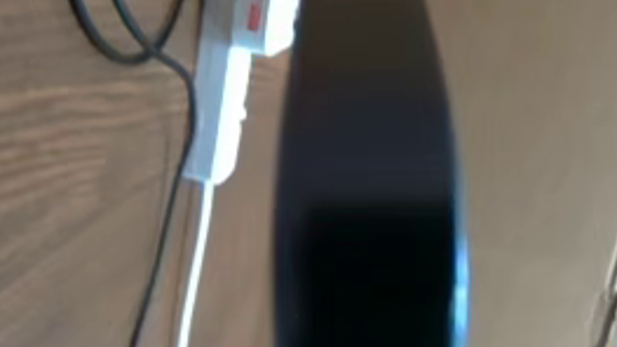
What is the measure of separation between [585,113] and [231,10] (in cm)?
53.1

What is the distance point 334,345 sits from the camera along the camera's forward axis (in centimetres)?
5.6

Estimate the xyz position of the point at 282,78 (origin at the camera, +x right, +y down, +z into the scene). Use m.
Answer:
(-0.026, -0.103, 0.833)

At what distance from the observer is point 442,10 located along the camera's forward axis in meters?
0.892

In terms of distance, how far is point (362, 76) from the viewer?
6.7 cm

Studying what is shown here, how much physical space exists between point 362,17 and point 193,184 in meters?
0.518

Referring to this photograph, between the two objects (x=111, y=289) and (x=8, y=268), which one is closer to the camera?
(x=8, y=268)

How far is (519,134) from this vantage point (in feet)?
2.963

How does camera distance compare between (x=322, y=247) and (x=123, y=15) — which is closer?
(x=322, y=247)

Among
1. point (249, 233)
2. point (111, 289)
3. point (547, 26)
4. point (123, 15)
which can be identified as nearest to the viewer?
point (123, 15)

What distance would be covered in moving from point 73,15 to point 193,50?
0.172 meters

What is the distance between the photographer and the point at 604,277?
92.0 centimetres

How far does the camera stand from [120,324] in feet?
1.642

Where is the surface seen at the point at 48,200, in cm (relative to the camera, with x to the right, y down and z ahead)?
(-12.2, 1.3, 37.0)

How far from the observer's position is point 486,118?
0.907 meters

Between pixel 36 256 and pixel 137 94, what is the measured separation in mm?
119

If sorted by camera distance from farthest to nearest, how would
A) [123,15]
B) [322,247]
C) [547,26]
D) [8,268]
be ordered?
[547,26] > [123,15] > [8,268] > [322,247]

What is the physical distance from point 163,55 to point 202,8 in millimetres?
79

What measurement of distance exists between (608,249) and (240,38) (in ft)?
1.980

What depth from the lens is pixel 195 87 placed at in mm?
531

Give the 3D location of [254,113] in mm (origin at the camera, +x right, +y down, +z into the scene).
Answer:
(-50, -57, 738)

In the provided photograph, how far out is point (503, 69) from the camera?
0.892 m

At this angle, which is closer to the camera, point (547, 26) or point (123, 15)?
point (123, 15)
